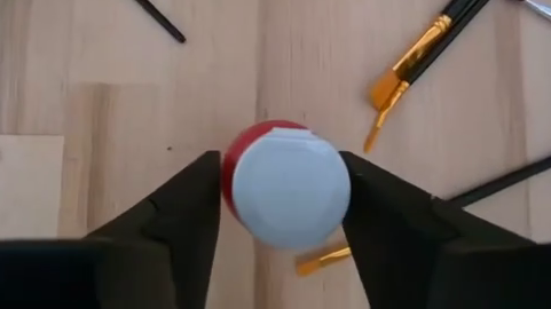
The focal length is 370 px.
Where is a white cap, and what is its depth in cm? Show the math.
Pixel: (289, 197)
Edges: (291, 129), (291, 247)
Span in the image = 247 − 129 = 118 px
True span ≈ 2.6 cm
Distance from the camera = focal length × true span / span in the image = 370 × 2.6 / 118 = 8.2 cm
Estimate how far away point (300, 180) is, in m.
0.082
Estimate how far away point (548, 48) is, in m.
0.192
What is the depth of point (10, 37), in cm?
18.1
